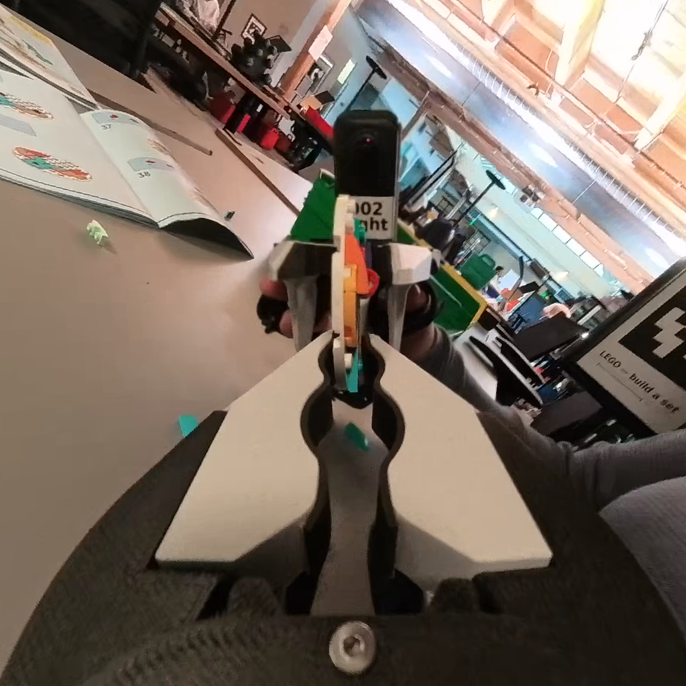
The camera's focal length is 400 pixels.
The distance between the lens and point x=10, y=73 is 36.5 cm.
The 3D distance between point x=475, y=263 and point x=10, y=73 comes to 407.1 cm.
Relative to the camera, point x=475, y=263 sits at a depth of 405.0 cm.
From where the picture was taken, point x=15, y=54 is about 41.2 cm away.
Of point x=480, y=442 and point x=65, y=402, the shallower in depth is point x=480, y=442.
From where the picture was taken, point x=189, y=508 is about 7.1 cm away.
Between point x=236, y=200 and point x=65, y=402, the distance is 45.8 cm.
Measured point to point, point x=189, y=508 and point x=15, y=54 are 52.9 cm apart.
